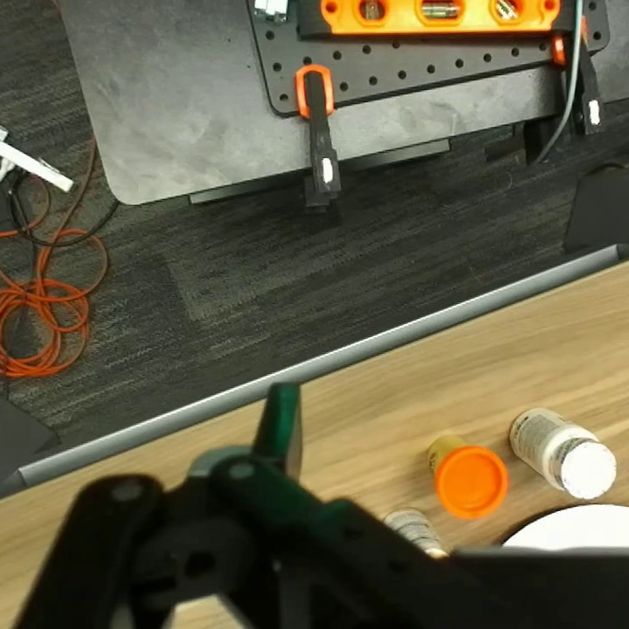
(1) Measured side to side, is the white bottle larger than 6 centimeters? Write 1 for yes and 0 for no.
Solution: 0
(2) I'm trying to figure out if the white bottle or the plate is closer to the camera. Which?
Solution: white bottle
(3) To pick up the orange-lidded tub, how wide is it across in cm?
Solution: 5.3
